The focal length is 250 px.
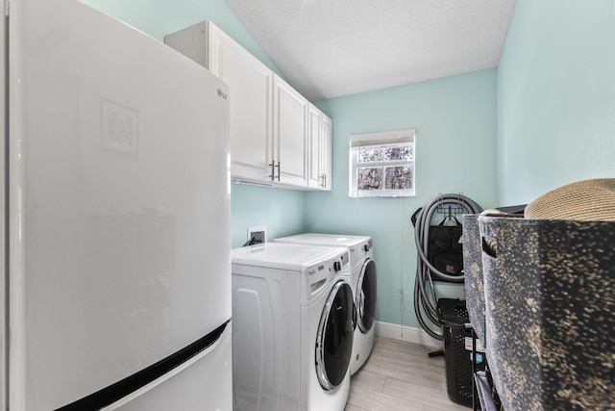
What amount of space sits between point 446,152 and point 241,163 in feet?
6.41

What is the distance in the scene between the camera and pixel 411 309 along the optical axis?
8.29 feet

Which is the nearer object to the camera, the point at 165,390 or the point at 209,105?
the point at 165,390

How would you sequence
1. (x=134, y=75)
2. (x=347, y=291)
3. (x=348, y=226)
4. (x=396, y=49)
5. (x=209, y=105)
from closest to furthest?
(x=134, y=75) < (x=209, y=105) < (x=347, y=291) < (x=396, y=49) < (x=348, y=226)

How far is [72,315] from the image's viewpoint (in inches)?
20.0

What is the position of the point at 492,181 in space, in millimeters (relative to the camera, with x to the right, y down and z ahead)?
(1644, -214, 2262)

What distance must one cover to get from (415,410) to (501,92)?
7.94 feet

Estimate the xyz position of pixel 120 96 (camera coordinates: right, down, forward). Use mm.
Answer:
(-433, -252, 590)

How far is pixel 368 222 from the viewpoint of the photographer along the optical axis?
270 cm

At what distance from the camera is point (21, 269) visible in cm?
45

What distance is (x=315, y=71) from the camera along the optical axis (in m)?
2.39

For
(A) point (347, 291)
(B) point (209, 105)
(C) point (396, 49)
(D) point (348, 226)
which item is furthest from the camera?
(D) point (348, 226)

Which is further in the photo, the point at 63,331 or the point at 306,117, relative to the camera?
the point at 306,117

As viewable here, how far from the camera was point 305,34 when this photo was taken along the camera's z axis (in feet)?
6.43

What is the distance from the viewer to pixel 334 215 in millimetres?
2861

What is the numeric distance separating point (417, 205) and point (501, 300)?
2.29 metres

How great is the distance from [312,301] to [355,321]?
29.3 inches

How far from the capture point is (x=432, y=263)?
2314 mm

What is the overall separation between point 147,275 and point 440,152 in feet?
8.37

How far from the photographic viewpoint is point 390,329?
8.51 feet

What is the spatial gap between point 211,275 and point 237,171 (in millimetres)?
776

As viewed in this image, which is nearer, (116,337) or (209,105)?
(116,337)

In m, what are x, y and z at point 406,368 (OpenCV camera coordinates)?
(0.82, 1.34, 2.09)
